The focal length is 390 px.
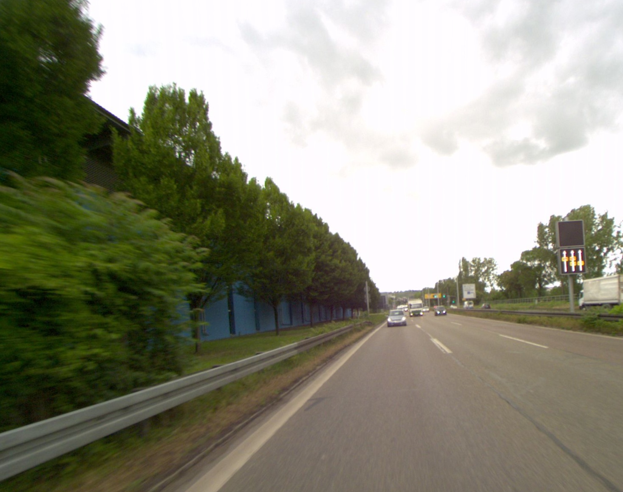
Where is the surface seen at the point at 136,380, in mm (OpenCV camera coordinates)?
(-2193, 1771, 5420)

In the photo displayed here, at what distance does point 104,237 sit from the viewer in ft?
16.3

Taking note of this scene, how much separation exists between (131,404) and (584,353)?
12120mm

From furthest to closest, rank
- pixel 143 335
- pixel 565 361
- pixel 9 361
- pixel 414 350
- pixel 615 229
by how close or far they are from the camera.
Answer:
pixel 615 229
pixel 414 350
pixel 565 361
pixel 143 335
pixel 9 361

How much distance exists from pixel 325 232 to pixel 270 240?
13.5 metres

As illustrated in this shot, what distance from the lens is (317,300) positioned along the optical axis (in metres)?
44.7

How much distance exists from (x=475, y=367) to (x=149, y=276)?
8.32 metres

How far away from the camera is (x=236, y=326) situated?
1496 inches

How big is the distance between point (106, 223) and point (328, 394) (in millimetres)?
4748

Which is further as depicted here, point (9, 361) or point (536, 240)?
point (536, 240)

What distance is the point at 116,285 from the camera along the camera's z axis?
4894 mm

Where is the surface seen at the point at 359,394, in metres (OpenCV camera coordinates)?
(0.96, 2.91, 7.28)

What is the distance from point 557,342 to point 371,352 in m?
7.79

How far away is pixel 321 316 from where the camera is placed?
73.7 meters

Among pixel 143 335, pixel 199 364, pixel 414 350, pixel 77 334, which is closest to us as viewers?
pixel 77 334

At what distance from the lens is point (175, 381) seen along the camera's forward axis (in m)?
6.30

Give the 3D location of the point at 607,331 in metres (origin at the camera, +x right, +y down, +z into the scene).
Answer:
(12.51, 3.40, 13.79)

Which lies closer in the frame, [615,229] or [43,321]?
[43,321]

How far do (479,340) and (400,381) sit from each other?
10655 mm

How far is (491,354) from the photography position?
11.7 m

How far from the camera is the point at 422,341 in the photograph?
18134 mm

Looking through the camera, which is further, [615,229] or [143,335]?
[615,229]

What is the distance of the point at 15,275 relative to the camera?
3.89 metres
